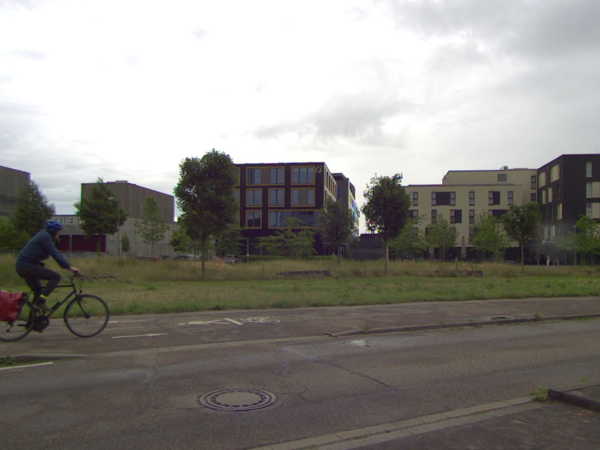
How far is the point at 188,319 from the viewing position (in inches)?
427

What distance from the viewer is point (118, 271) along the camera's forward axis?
2757 centimetres

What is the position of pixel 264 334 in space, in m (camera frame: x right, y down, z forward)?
(-0.66, 1.97, 9.35)

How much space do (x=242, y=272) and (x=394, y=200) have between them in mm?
10531

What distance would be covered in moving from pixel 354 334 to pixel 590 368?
4.05 meters

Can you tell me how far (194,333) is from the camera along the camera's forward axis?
360 inches

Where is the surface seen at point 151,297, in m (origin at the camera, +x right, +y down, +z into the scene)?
(-4.56, 2.15, 15.49)

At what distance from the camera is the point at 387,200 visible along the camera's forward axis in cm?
3186

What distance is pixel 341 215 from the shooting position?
4750cm

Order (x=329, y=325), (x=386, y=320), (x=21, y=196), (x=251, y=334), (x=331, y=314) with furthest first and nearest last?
(x=21, y=196) > (x=331, y=314) > (x=386, y=320) > (x=329, y=325) > (x=251, y=334)

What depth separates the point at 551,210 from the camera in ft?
259

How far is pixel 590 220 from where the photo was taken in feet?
221

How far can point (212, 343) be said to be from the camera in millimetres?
8441

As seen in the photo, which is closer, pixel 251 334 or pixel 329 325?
pixel 251 334

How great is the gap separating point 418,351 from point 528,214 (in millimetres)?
32595

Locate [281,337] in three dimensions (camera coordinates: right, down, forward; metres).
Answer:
(-0.35, 1.99, 9.11)

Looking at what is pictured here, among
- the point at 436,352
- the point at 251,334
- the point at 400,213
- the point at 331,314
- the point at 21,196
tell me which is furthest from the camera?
the point at 21,196

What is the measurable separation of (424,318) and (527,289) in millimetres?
8601

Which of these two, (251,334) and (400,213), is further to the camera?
(400,213)

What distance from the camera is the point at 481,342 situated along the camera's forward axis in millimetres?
8523

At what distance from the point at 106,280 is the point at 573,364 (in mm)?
21853

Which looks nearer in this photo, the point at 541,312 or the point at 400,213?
the point at 541,312

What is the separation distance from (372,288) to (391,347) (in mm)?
11132
